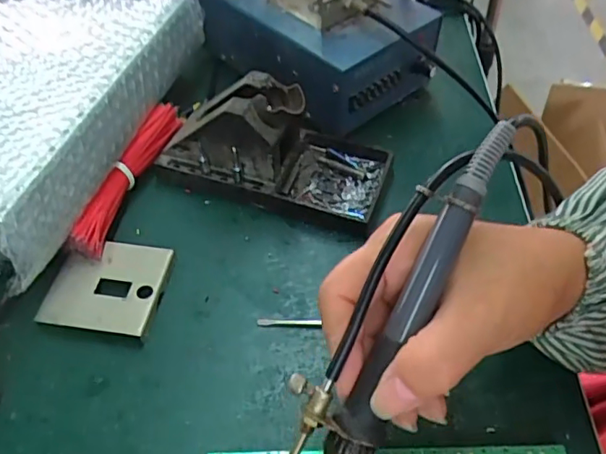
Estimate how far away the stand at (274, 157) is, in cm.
38.6
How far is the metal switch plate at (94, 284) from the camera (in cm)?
33.9
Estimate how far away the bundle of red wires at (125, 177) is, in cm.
38.1
